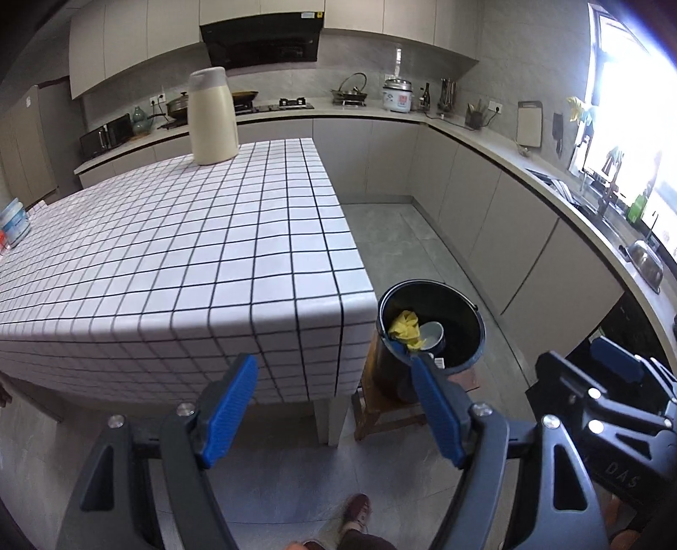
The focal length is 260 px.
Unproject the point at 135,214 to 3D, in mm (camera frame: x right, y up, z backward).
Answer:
(-411, 131, -403)

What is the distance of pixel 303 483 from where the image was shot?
0.74 m

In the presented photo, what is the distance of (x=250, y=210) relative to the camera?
0.39 metres

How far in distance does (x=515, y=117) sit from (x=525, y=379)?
1.79m

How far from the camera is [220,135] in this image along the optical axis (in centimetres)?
53.3

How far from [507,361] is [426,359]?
4.632ft

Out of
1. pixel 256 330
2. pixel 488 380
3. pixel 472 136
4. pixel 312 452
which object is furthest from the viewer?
pixel 472 136

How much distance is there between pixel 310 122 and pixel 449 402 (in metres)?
1.90

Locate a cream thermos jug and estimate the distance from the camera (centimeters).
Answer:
[211,117], 49.2 centimeters

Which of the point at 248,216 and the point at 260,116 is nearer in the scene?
the point at 248,216

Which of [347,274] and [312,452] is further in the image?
[312,452]

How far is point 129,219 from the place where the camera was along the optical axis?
1.282ft

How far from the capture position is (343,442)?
0.88 m

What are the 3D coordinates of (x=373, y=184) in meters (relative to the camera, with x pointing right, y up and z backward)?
(0.291, 0.754, -2.058)

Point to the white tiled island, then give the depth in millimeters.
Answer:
[177,263], 301 millimeters

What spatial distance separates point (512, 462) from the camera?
739 millimetres

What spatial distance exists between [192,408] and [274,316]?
18.1 centimetres

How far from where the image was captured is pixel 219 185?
47.2 centimetres

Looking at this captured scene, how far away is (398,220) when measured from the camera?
2029 mm
